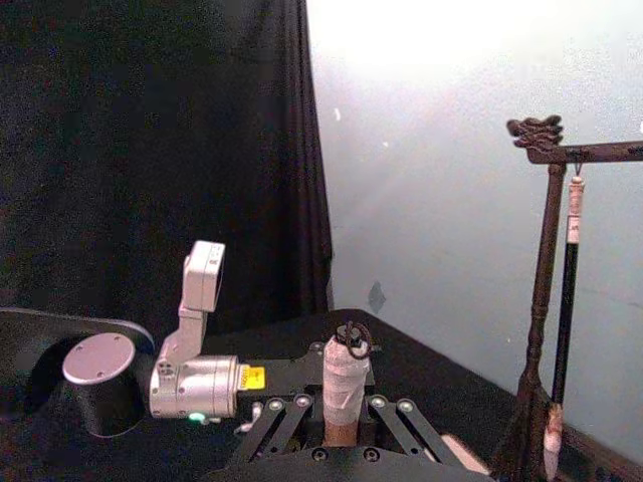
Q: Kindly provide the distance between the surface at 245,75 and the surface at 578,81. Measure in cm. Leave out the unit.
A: 70.5
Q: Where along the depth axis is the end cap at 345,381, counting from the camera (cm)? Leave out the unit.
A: 11.4
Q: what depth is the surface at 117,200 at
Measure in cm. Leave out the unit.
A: 82.4
